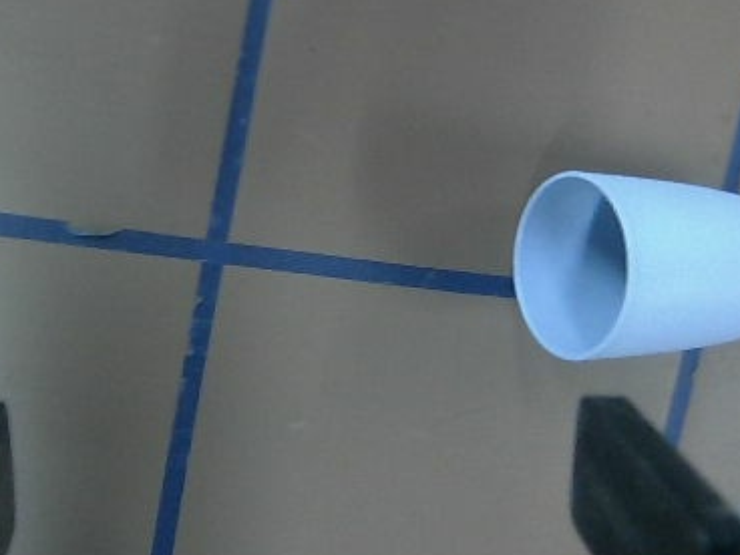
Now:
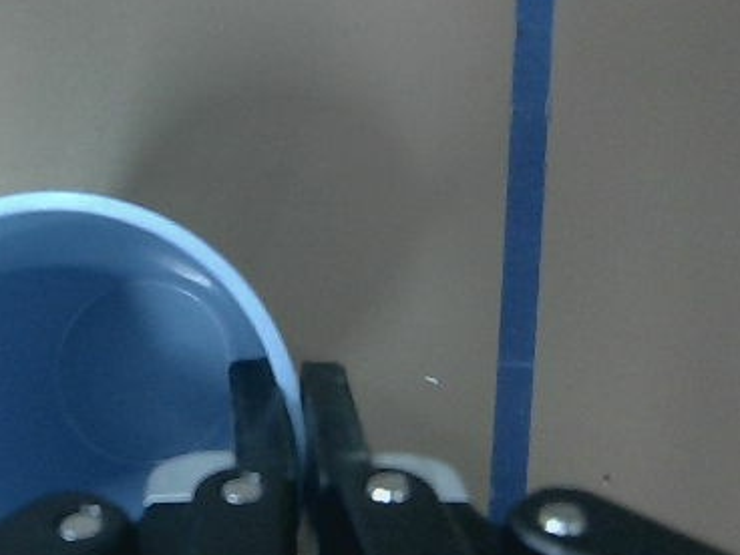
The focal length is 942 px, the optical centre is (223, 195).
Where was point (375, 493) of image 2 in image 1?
on the gripper
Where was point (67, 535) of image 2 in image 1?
on the gripper
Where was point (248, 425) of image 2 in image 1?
on the gripper
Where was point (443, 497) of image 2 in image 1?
on the gripper
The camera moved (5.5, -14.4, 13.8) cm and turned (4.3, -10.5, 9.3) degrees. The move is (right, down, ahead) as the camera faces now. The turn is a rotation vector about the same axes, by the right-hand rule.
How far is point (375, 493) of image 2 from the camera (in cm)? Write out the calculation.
Same point in image 1: it moves with the camera, so can't triangulate
Depth ≈ 11.5 cm
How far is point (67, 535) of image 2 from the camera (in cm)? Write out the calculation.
Same point in image 1: it moves with the camera, so can't triangulate
Depth ≈ 10.7 cm
